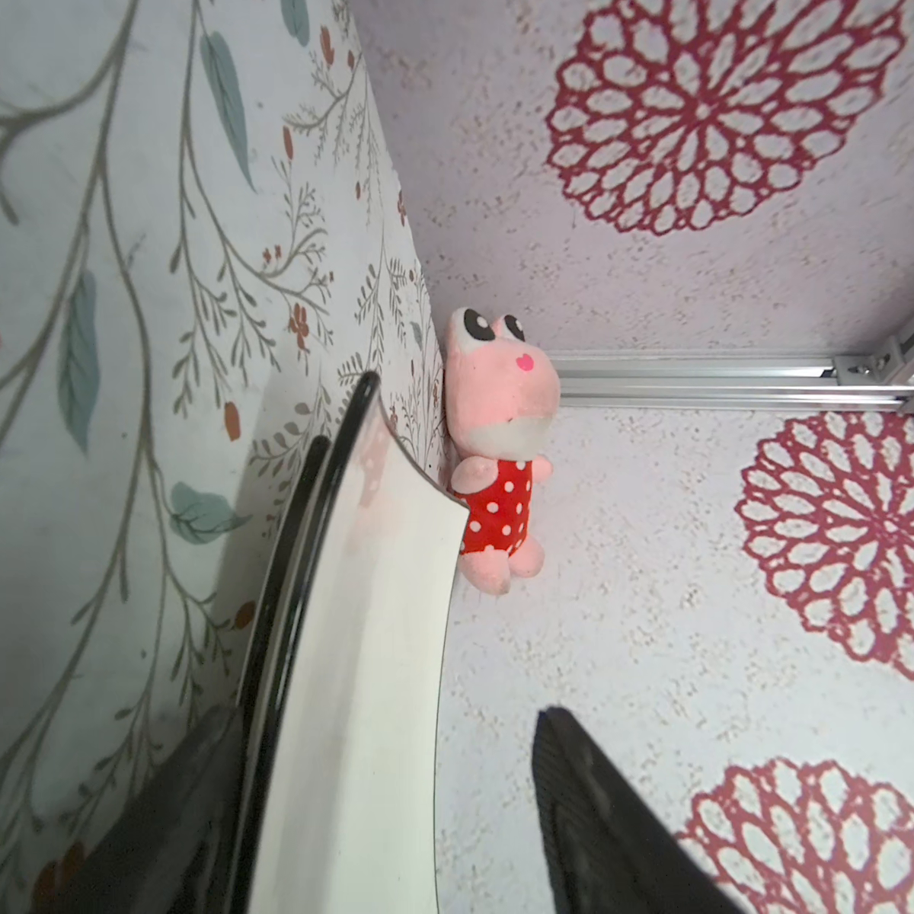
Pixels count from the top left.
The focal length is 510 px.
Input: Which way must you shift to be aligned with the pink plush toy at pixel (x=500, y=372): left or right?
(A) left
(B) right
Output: B
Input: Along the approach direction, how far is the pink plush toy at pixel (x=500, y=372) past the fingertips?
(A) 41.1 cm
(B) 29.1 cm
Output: B
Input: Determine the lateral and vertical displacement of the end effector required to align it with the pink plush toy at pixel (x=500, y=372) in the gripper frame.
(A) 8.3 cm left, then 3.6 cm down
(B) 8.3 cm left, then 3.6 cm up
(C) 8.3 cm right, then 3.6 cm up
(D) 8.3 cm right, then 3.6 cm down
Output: D
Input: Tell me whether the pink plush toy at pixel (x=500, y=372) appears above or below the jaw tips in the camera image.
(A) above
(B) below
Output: A
